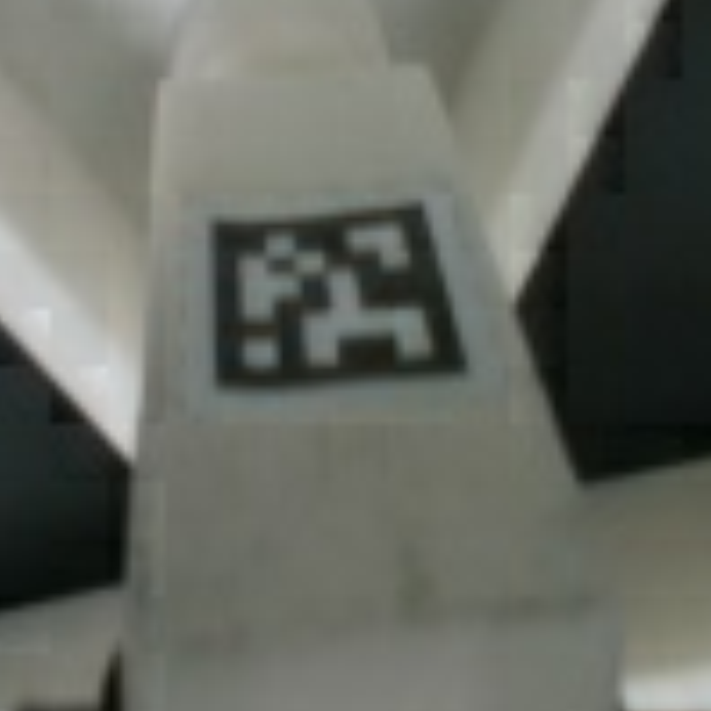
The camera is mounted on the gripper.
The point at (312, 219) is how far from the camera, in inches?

4.0 inches.

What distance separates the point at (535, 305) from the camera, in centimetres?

17.7 centimetres.

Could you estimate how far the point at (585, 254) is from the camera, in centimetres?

17.5 centimetres.

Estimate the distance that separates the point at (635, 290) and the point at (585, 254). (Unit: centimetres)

0.9 centimetres.

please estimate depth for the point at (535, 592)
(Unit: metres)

0.065 metres.

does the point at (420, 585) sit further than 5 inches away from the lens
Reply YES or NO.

NO.

